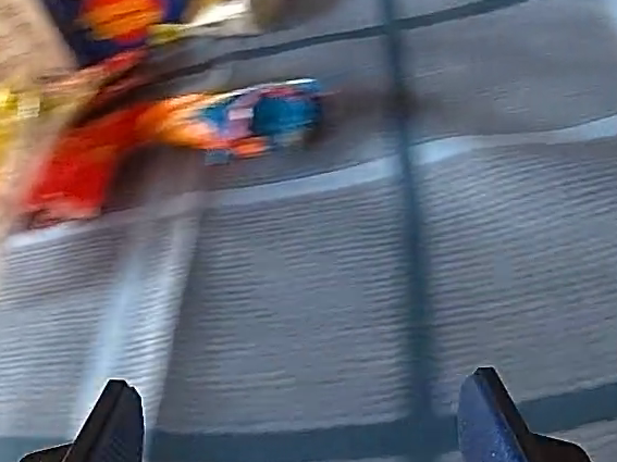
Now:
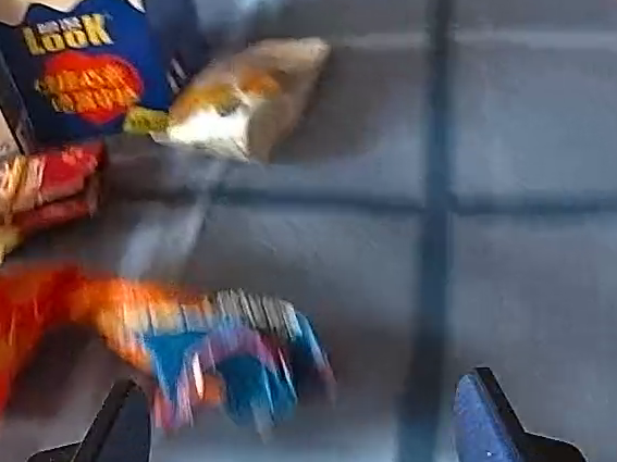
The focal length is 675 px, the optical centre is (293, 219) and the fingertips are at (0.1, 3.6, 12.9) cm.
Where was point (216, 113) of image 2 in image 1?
[222, 5]
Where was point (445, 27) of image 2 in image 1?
out of view
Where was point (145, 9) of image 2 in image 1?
out of view
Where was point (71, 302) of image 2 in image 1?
[142, 124]
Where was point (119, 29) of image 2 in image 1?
out of view
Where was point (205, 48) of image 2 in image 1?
out of view
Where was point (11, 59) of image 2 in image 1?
[53, 6]
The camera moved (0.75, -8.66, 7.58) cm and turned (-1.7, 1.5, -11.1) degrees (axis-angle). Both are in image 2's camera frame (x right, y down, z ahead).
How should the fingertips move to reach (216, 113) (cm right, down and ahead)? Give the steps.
In image 1: (222, 5)
Lens distortion: too large to triangulate
Depth ≈ 25.6 cm
Right of the camera = (x - centre x) · depth / focal length = (216 - 293) · 25.6 / 675 = -2.9 cm
Down from the camera = (y - centre y) · depth / focal length = (113 - 219) · 25.6 / 675 = -4.0 cm
Offset = (right, down, depth) - fingertips = (-2.9, -4.0, 25.6) - (0.1, 3.6, 12.9) = (-3.0, -7.6, 12.7) cm
Would the fingertips close on that exact spot? no
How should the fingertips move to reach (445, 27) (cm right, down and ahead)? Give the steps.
In image 1: out of view, so can't triangulate
Depth ≈ 30.6 cm
Right of the camera ≈ 7.2 cm
Down from the camera ≈ -9.1 cm
Offset = (right, down, depth) - fingertips = (7.2, -9.1, 30.6) - (0.1, 3.6, 12.9) = (7.1, -12.7, 17.7) cm
Would the fingertips close on that exact spot? no
